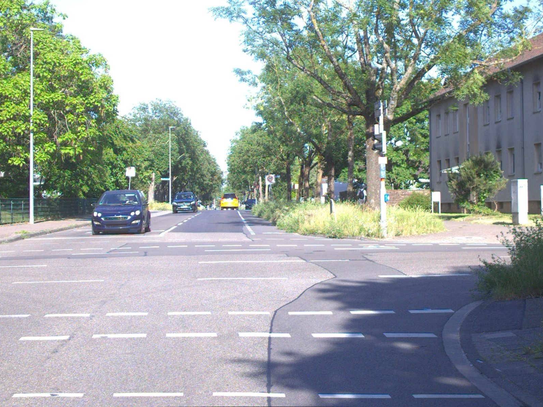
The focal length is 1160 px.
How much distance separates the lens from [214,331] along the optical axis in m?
11.8

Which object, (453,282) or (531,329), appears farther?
(453,282)

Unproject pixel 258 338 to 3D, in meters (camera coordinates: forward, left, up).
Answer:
(11.30, 0.13, -1.30)

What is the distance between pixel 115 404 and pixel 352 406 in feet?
5.35

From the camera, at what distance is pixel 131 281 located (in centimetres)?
1838

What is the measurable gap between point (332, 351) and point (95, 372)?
2.39 metres

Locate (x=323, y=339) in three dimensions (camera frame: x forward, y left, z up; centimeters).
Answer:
(1132, -51, -131)

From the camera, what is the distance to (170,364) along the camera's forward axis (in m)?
9.79

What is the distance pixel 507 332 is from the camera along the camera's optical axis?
11705 mm

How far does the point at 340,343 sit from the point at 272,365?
1482mm

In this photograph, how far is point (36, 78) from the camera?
52512mm

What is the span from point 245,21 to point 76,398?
31.5 m

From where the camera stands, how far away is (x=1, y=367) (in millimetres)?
9534

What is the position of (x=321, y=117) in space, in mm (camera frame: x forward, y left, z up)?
(65646, -2832, 4844)

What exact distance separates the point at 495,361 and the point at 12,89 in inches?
1704

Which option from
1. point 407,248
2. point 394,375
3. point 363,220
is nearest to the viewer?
point 394,375

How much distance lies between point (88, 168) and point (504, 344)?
5746cm

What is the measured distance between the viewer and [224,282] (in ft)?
59.2

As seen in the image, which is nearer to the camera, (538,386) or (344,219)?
(538,386)

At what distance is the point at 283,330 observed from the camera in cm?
1202

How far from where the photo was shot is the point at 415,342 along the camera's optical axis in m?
11.2

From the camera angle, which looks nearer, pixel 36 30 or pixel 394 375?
pixel 394 375

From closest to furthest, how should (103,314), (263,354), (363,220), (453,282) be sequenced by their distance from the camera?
(263,354)
(103,314)
(453,282)
(363,220)
